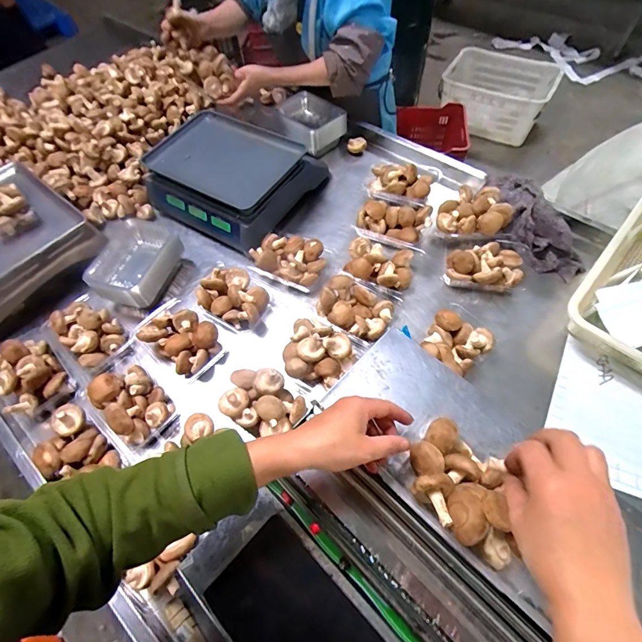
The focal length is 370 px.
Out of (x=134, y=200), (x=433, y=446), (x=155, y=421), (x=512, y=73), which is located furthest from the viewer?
(x=512, y=73)

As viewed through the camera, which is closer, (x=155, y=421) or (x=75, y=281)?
(x=155, y=421)

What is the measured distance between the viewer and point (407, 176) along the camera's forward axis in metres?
0.894

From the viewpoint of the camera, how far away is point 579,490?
0.293 meters

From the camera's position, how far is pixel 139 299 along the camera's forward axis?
77.0cm

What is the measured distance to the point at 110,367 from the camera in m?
0.714

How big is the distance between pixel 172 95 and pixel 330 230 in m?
0.715

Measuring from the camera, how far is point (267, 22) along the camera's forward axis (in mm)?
956

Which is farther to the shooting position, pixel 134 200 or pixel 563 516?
pixel 134 200

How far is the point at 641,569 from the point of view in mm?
407

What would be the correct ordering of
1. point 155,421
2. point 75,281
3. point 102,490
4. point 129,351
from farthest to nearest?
point 75,281
point 129,351
point 155,421
point 102,490

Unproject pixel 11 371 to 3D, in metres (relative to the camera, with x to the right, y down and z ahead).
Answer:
(-0.583, 0.094, 0.704)

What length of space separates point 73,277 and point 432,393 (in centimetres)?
79.2

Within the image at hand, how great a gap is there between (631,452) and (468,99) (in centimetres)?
212.6

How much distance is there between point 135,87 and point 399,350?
43.78 inches

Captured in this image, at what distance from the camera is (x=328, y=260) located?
0.827m

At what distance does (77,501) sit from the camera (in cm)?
33.6

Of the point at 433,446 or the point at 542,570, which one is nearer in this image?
the point at 542,570

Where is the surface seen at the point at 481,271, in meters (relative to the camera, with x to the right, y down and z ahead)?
(0.325, -0.100, 0.760)

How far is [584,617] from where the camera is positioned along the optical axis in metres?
0.253

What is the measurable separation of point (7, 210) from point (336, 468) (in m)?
0.869

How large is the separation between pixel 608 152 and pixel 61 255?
1.793m

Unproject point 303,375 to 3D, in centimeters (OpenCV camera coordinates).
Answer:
(-3.2, 10.0, 68.5)
